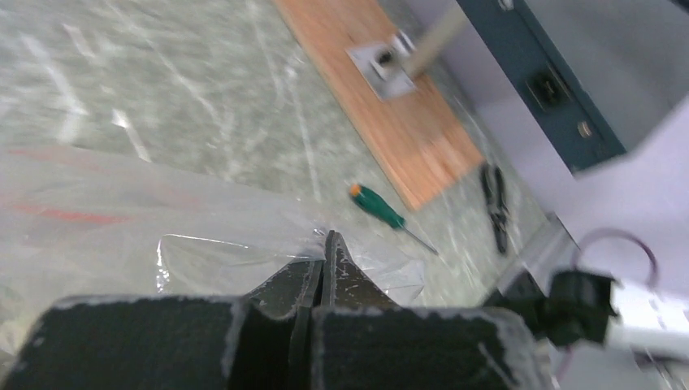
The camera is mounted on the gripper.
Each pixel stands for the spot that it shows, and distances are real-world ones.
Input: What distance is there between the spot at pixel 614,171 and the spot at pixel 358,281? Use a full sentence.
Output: The distance from the spot at pixel 614,171 to the spot at pixel 358,281 is 69.9 cm.
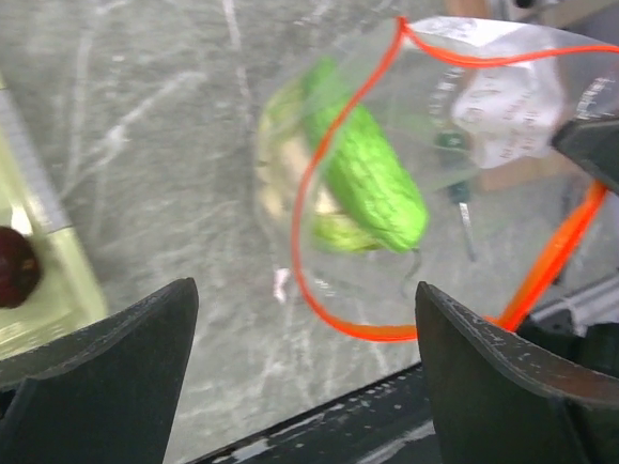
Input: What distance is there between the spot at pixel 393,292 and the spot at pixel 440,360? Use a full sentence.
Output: The distance from the spot at pixel 393,292 to the spot at pixel 440,360 is 37.6 cm.
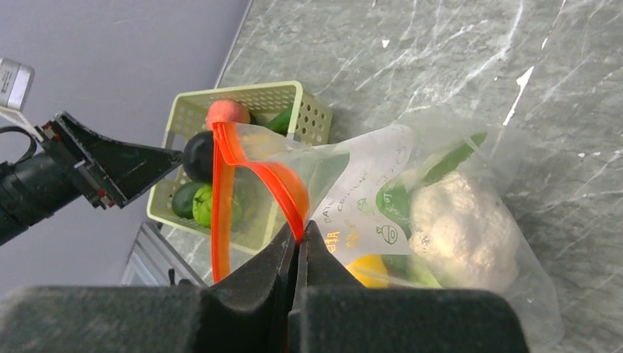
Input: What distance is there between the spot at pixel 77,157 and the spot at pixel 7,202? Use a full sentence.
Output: The distance from the spot at pixel 77,157 to the spot at pixel 7,202 is 7.2 cm.
